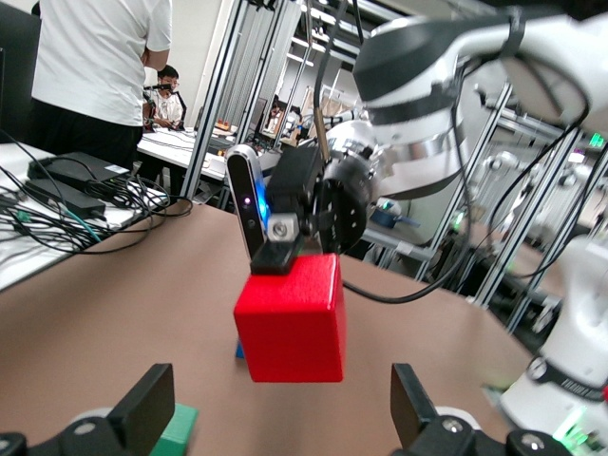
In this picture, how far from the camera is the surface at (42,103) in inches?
Roughly 50.9 in.
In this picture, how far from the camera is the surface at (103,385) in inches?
Roughly 19.1 in.
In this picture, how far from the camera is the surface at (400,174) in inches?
Roughly 17.2 in.
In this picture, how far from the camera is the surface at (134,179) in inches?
Roughly 50.2 in.
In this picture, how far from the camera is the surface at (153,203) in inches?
Roughly 47.5 in.
